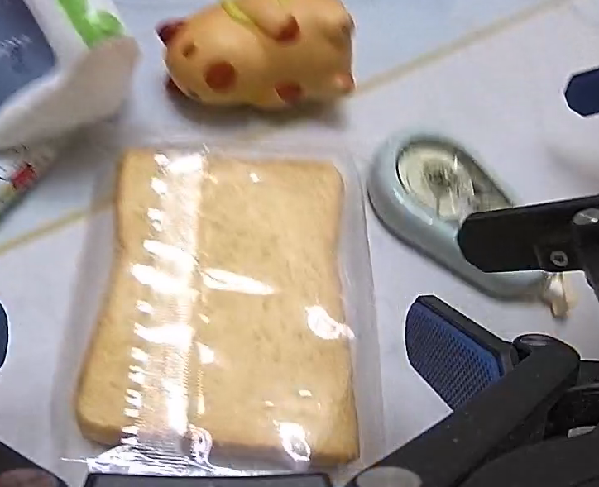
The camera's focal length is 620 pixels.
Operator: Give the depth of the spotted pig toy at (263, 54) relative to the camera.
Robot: 225 mm.
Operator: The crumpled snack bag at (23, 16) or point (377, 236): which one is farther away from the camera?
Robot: Point (377, 236).
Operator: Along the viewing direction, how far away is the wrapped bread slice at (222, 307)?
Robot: 183 mm.
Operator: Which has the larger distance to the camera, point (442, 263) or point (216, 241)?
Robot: Point (442, 263).
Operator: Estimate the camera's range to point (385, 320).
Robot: 219 mm.
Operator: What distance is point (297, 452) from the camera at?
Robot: 168 mm.
